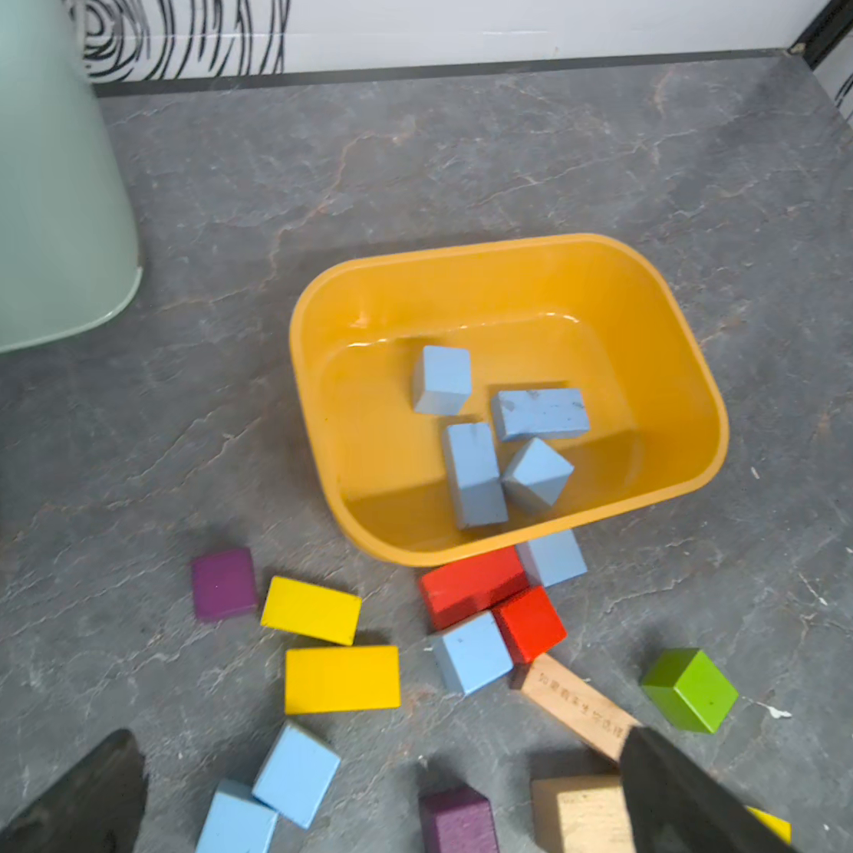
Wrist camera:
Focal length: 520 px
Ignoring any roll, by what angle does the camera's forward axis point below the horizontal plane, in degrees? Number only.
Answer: 62
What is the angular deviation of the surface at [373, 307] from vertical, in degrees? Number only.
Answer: 7
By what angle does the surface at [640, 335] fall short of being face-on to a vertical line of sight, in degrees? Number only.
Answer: 82
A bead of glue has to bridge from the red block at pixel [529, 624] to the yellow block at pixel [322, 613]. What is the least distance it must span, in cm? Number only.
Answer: 7.4
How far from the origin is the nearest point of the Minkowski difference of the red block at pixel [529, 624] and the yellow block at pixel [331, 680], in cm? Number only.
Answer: 5.6
